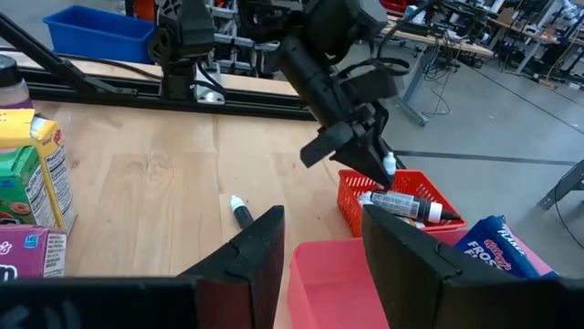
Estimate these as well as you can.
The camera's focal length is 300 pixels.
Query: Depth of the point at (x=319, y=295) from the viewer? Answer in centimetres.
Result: 32.2 cm.
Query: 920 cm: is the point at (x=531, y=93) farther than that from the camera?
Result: Nope.
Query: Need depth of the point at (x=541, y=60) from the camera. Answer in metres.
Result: 5.267 m.
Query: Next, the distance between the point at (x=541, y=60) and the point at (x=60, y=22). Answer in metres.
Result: 6.931 m.
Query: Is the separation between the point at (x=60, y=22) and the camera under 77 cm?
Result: Nope.
